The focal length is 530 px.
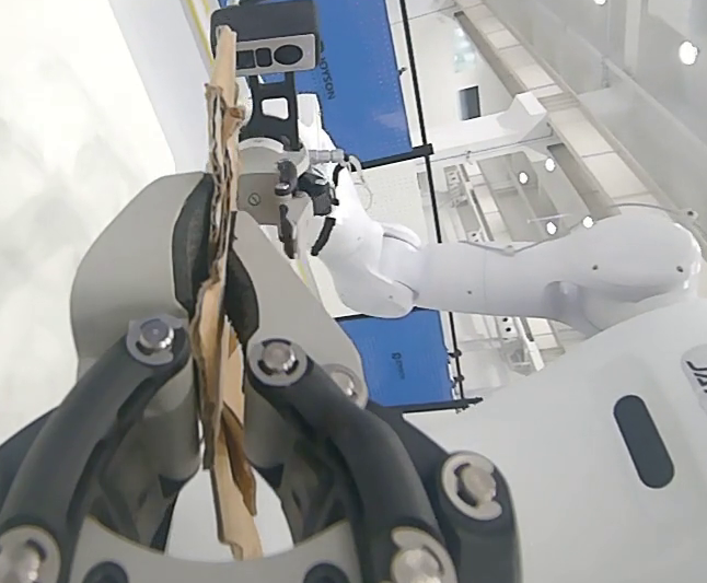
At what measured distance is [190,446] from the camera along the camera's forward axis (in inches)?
3.90

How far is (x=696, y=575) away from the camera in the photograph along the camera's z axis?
0.373 metres

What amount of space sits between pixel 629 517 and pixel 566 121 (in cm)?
693.4

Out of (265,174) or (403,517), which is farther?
(265,174)

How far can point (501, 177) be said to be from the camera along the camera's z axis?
6.827m

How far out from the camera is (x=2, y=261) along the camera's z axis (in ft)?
1.201

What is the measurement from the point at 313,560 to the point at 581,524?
0.403 meters

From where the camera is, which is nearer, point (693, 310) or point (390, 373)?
point (693, 310)

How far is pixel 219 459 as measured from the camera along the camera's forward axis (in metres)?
0.116

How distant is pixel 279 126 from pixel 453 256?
343 millimetres

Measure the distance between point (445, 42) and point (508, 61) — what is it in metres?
0.813

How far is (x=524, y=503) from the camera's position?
0.441m

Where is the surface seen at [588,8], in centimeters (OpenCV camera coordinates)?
(267.8, -321.3, 622.5)

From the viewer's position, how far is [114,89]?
588mm

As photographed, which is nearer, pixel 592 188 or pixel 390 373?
pixel 390 373

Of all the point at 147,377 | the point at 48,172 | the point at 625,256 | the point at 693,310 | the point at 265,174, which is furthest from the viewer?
the point at 625,256

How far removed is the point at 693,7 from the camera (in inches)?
199.99

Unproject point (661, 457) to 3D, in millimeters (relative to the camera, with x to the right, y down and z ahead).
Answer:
(201, 108, 409)

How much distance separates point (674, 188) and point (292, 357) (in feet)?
22.176

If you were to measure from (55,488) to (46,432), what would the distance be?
0.010 metres

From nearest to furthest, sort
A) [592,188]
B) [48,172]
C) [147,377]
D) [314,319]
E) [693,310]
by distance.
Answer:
[147,377], [314,319], [48,172], [693,310], [592,188]

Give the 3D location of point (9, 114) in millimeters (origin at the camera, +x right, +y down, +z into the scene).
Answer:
(-292, -150, 384)

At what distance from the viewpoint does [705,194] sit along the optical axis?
18.408 feet
